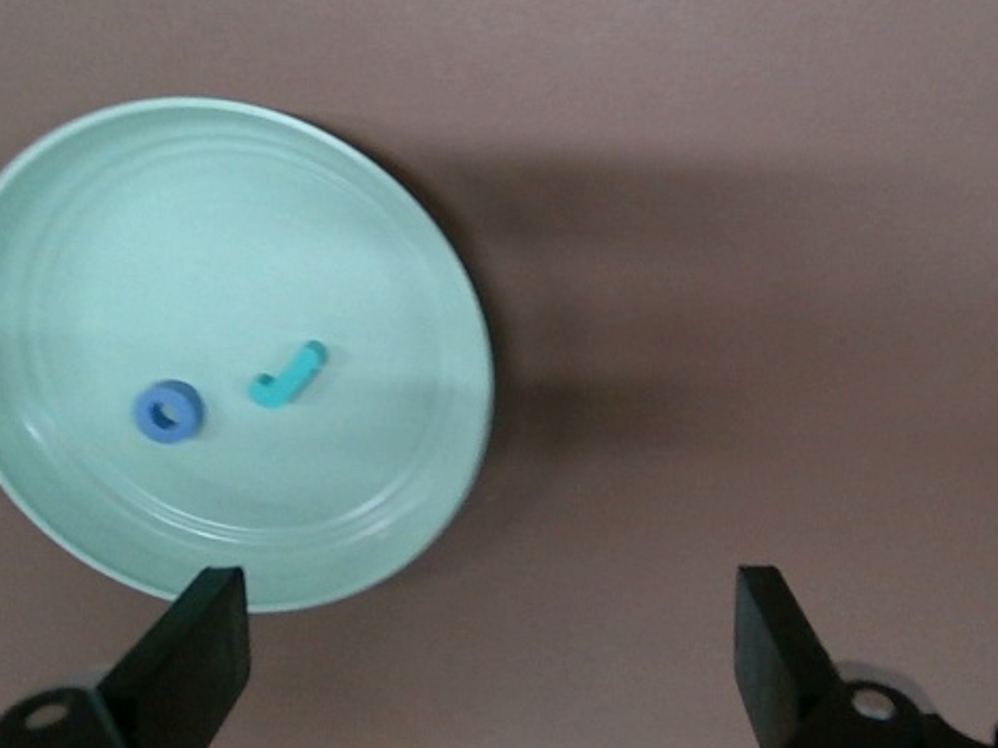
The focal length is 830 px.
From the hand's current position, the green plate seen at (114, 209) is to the left.
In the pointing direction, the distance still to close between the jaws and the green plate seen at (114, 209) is 14.3cm.
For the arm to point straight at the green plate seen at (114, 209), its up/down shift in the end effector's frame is 7.2cm up.
